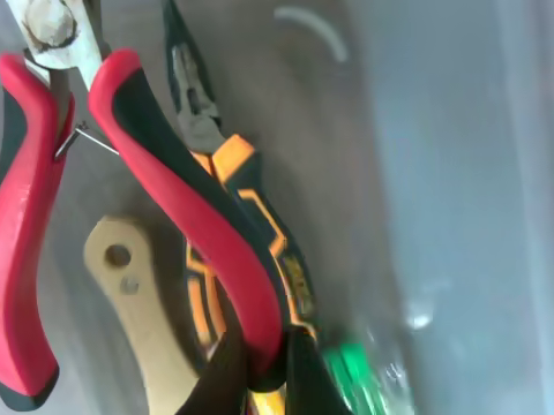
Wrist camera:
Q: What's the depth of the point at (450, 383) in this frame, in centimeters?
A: 20.4
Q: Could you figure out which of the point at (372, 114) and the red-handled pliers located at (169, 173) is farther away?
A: point at (372, 114)
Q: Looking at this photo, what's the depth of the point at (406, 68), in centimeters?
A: 18.3
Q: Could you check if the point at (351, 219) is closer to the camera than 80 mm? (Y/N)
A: N.
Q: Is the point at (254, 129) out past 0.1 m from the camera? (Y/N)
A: Y.
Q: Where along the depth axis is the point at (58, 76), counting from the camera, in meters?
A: 0.085
